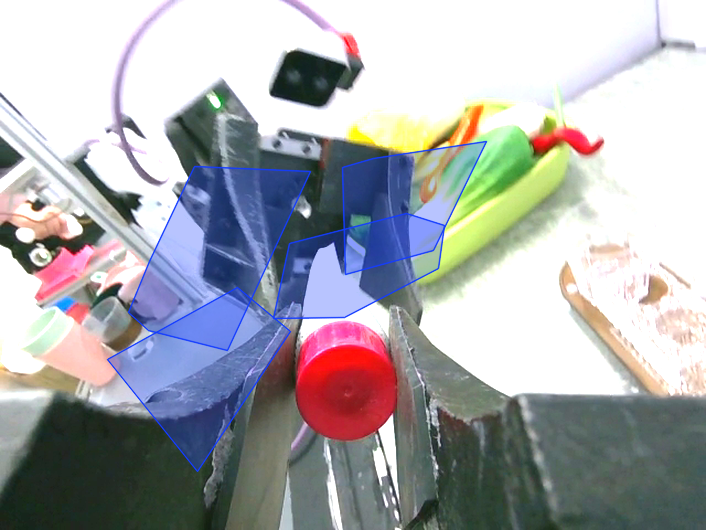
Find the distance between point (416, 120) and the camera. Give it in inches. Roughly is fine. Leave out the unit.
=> 28
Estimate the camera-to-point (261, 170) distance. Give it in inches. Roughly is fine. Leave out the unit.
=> 11
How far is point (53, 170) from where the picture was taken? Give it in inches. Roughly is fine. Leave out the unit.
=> 26
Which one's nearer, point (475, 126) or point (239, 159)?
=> point (239, 159)
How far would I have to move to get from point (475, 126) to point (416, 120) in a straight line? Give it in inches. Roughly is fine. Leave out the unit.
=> 4
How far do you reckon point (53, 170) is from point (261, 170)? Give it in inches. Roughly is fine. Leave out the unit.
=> 23
